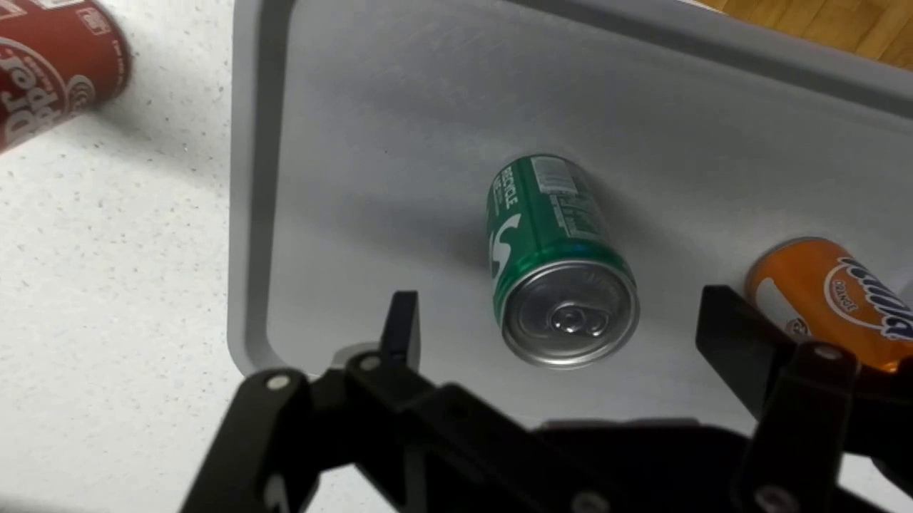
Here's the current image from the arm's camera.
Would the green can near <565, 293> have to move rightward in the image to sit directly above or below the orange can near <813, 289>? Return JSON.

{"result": "yes"}

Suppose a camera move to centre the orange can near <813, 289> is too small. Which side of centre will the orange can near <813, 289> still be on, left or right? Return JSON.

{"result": "right"}

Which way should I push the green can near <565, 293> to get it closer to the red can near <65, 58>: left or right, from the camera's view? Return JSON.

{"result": "left"}

